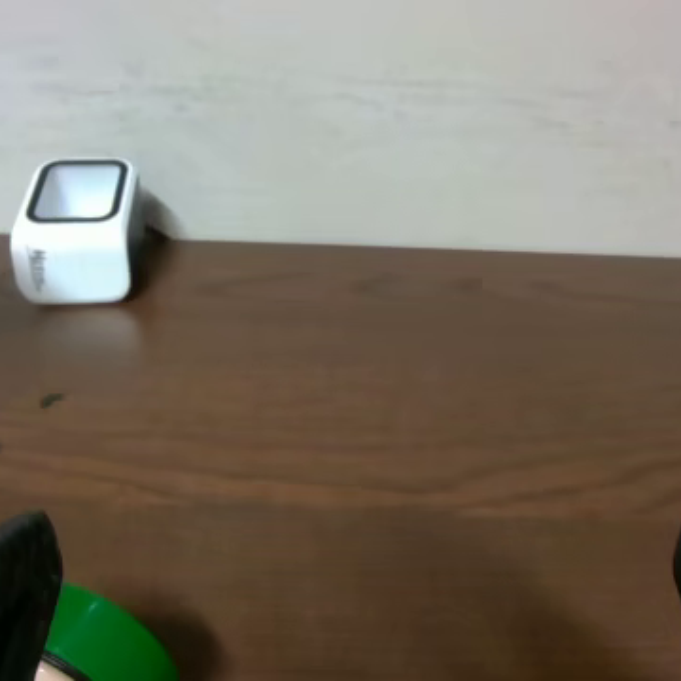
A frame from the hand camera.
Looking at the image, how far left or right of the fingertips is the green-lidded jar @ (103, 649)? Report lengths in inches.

Left 3.1 inches.

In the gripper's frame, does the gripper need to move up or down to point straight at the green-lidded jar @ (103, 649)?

Down.

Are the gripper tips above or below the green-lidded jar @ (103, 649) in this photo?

Above.

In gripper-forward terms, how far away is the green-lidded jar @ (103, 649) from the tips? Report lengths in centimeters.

6.0 centimeters.

